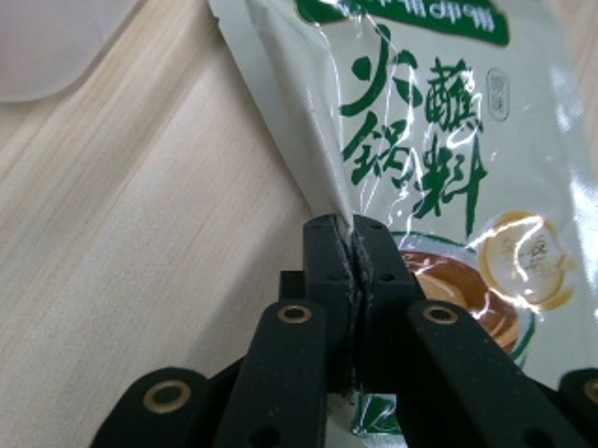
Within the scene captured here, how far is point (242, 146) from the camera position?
0.427ft

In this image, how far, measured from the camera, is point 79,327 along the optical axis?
0.106 metres

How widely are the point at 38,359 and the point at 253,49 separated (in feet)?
0.325

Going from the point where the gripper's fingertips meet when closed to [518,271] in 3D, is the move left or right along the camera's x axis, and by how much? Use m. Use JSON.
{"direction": "right", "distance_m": 0.056}

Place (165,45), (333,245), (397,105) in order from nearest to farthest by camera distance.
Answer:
(333,245)
(397,105)
(165,45)

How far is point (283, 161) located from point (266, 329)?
7.5cm

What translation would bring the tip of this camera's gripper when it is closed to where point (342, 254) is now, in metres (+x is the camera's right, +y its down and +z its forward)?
(-0.002, -0.001, -0.027)

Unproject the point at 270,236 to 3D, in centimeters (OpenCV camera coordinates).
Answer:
(-0.9, 0.4, 12.1)

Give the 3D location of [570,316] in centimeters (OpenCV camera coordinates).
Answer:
(8.4, 2.9, 12.3)

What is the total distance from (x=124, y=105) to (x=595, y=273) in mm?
162

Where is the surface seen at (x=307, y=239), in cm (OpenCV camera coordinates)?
(0.2, 0.4, 9.1)

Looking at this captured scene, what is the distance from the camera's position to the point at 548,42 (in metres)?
0.157

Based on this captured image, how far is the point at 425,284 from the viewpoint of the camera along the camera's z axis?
0.098 m

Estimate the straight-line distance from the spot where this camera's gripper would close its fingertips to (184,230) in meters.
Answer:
0.046

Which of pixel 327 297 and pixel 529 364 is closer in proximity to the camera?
pixel 327 297

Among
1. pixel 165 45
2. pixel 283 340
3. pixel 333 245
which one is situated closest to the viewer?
pixel 283 340

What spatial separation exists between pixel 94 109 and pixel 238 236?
6.2 centimetres

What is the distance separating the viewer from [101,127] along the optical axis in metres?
0.126

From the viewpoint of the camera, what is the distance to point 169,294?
11.2 cm

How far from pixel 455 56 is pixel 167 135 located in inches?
3.77

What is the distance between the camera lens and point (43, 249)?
0.366 ft

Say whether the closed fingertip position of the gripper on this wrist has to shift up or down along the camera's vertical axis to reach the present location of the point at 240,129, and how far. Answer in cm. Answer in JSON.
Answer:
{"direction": "up", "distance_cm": 3.8}

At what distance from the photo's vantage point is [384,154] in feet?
0.346

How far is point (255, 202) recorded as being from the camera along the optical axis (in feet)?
0.408

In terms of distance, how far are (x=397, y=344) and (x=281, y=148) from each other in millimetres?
71

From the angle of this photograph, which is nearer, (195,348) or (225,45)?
(195,348)

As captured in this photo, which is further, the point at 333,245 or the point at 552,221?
the point at 552,221
